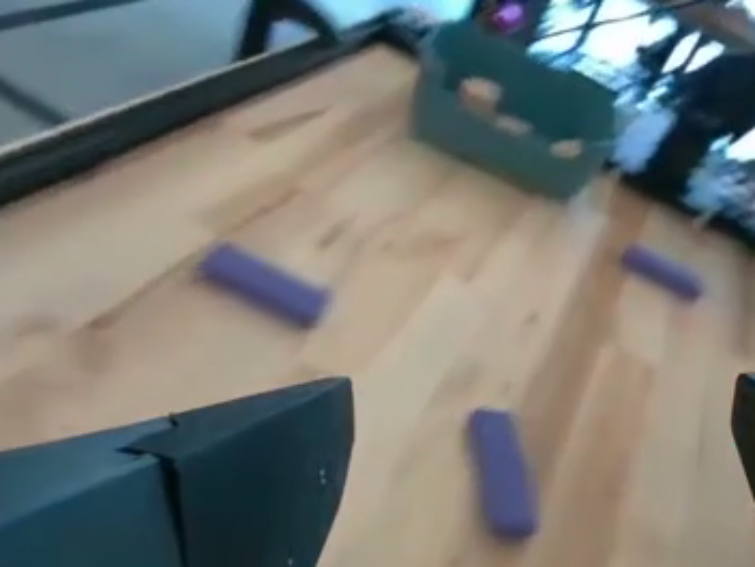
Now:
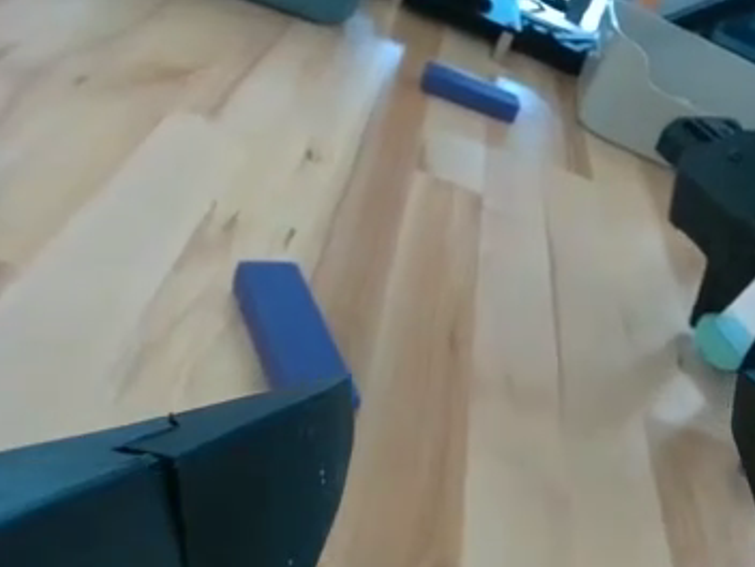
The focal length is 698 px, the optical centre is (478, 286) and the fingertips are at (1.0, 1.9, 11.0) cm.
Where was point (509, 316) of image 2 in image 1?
[658, 478]
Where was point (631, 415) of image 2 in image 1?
out of view
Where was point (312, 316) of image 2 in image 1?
[516, 457]
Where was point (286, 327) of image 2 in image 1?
[497, 463]
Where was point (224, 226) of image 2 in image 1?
[464, 373]
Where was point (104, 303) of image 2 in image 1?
[389, 422]
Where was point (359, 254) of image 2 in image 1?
[553, 408]
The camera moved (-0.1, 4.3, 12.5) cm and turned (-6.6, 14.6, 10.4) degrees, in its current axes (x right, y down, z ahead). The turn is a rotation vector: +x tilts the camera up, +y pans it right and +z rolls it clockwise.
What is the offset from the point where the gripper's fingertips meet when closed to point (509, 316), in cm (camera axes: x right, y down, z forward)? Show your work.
Same point in image 1: (658, 478)
Lens distortion: small
Corrected for the turn = (658, 478) rotated by (6.6, -14.6, -10.4) degrees = (498, 371)
Disparity in y = 371 − 316 = 55 px
Pixels from centre = 371 − 286 = 85 px
Depth = (focal length × move down − pixels from centre × move ahead) ÷ disparity = (698 × 4.3 − 85 × 12.5) ÷ 55 = (3001.4 − 1062.5) ÷ 55 = 1938.9 ÷ 55 = 35.3 cm
Right of the camera = (x − centre x) × depth ÷ focal length = (509 − 478) × 35.3 ÷ 698 = 1.6 cm
Down from the camera = (y − centre y) × depth ÷ focal length = (316 − 286) × 35.3 ÷ 698 = 1.5 cm
Offset = (right, down, depth) − fingertips = (1.6, 1.5, 35.3) − (1.0, 1.9, 11.0) = (0.6, -0.4, 24.3) cm
Between the fingers? no
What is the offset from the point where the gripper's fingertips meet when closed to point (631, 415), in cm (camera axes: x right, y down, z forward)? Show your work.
Same point in image 1: out of view, so can't triangulate
Estimated depth ≈ 32.6 cm
Right of the camera = (x − centre x) × depth ÷ focal length = (631 − 478) × 32.6 ÷ 698 = 7.1 cm
Down from the camera = (y − centre y) × depth ÷ focal length = (415 − 286) × 32.6 ÷ 698 = 6.0 cm
Offset = (right, down, depth) − fingertips = (7.1, 6.0, 32.6) − (1.0, 1.9, 11.0) = (6.1, 4.1, 21.6) cm
Between the fingers? no
